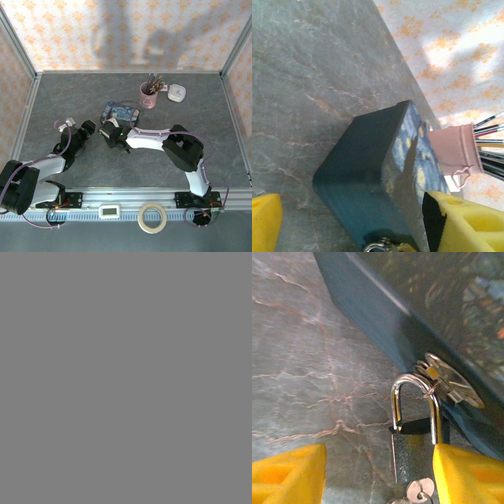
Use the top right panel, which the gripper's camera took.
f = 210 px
Q: Range to the tin seen at (368, 178)? (in metres) Round it.
A: 0.15
Q: From the jaws, how far left or right is the tin seen at (368, 178)? (in metres) Round it. Count right as positive.
A: +0.01
